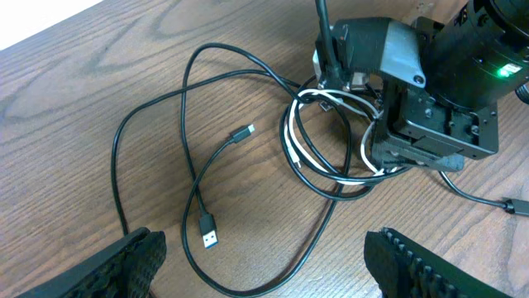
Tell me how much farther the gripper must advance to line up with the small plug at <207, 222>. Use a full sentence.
The small plug at <207, 222> lies ahead of the gripper tips, along the gripper axis, by 12.6 centimeters.
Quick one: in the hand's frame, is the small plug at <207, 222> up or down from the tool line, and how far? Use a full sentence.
The TCP, moving up or down in the end effector's frame to center on the small plug at <207, 222>, needs to go 10.1 centimeters down.
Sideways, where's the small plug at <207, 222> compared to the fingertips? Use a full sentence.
Taken left-right from the claw, the small plug at <207, 222> is located 5.6 centimeters left.
